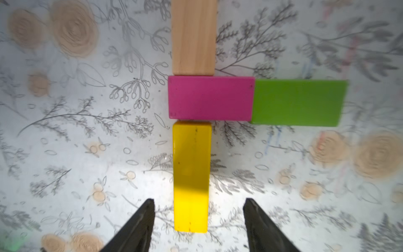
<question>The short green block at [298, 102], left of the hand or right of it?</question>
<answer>In this image, the short green block at [298, 102] sits on the gripper's right.</answer>
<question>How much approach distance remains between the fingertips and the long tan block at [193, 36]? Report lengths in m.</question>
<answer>The forward offset of the long tan block at [193, 36] from the gripper's fingertips along the gripper's axis is 0.045 m.</answer>
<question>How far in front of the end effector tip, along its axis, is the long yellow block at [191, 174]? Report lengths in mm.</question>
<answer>Measured along the approach axis, the fingertips are short of the long yellow block at [191, 174] by 23 mm.</answer>
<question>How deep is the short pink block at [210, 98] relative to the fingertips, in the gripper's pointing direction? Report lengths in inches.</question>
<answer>Counting only the direction the gripper points, the short pink block at [210, 98] is ahead of the jaw tips by 1.4 in.</answer>
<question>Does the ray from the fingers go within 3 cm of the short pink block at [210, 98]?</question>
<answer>no</answer>
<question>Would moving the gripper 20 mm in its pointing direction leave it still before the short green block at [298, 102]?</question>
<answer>yes</answer>
